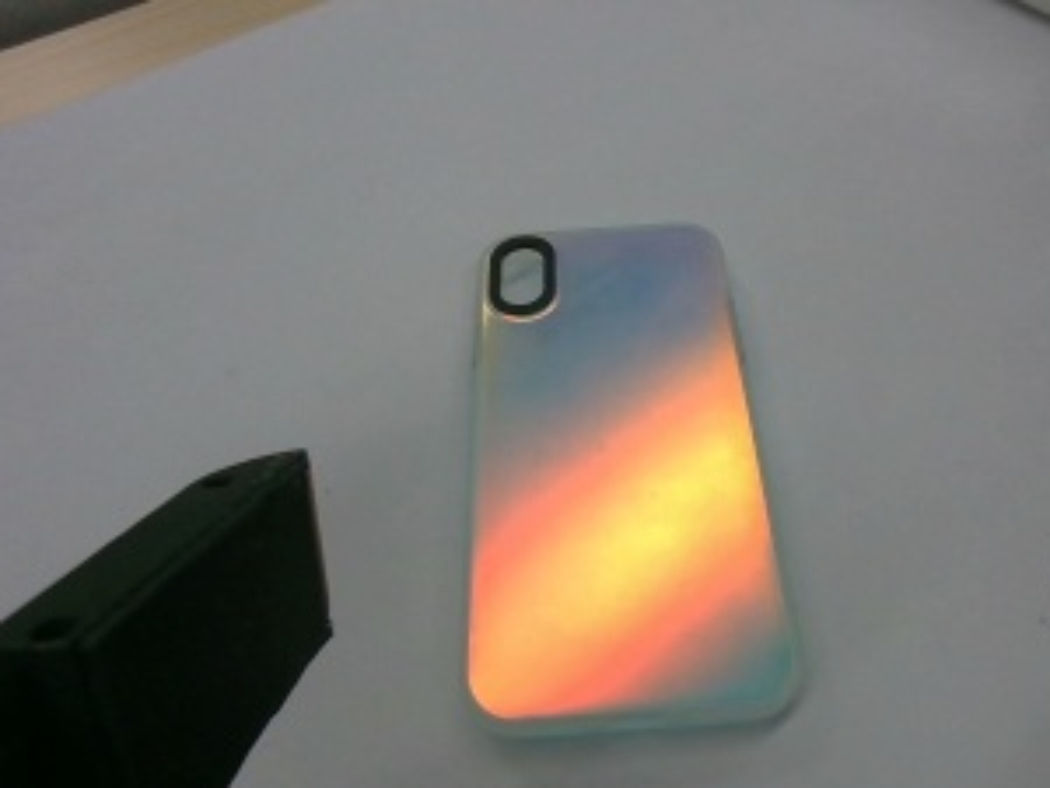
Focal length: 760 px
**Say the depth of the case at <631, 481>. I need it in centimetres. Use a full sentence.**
The case at <631, 481> sits 19.4 cm from the camera.

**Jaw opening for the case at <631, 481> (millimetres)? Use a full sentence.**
To fit around the case at <631, 481>, the fingers should spread 73 mm.

